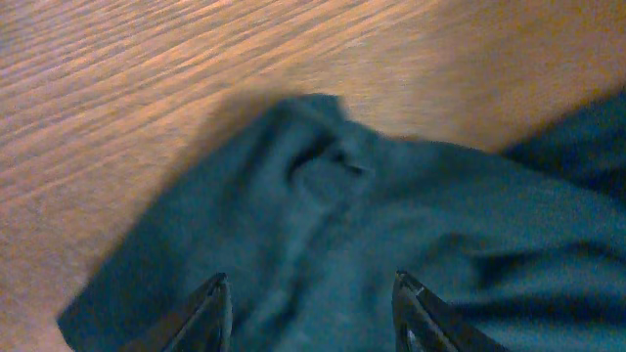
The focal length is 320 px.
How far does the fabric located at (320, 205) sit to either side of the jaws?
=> 0.4 cm to the right
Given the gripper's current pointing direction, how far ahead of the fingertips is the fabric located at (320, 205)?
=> 4.9 cm
